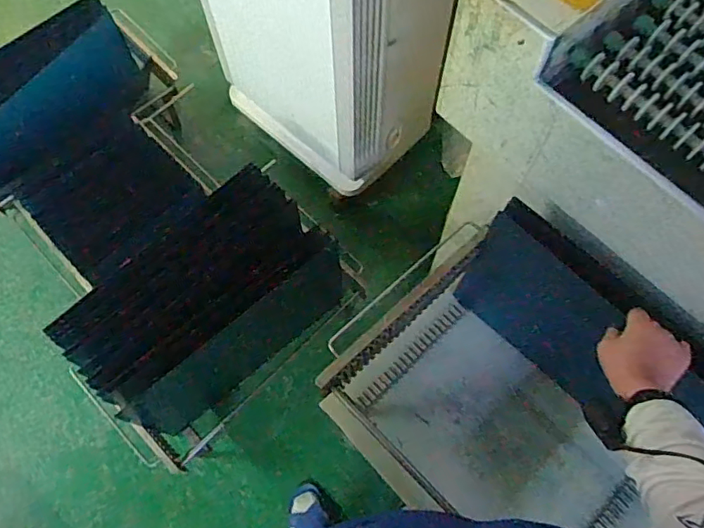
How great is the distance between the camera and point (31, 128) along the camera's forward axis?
5.755ft

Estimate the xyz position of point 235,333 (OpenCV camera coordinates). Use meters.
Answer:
(-0.319, 0.190, 1.498)

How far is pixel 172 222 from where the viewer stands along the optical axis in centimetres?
146.2

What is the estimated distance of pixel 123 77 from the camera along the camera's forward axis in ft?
6.080

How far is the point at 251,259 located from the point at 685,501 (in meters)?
1.168

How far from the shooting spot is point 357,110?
1.411 meters

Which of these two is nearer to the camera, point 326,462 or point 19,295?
point 326,462

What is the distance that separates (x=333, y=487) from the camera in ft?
4.732

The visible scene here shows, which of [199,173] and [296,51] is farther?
[199,173]

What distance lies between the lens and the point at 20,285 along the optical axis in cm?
168.5

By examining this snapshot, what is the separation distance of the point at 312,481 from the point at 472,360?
0.630 meters

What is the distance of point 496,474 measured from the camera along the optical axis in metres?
1.002

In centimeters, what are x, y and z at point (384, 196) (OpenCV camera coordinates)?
(10.5, -22.2, 178.9)

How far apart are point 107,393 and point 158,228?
436 mm

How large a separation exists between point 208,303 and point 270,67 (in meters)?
0.682

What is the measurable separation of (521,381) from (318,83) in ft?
2.881

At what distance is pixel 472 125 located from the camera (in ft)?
2.886

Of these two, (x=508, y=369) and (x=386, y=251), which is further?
(x=386, y=251)

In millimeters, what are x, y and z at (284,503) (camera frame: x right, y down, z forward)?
(-176, 627, 1433)

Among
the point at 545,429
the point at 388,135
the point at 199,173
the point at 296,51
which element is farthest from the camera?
the point at 388,135

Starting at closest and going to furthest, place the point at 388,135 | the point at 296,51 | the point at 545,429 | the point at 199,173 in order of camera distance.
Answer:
the point at 545,429 < the point at 296,51 < the point at 199,173 < the point at 388,135

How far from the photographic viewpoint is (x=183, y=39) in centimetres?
220.8

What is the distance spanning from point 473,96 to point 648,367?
452mm
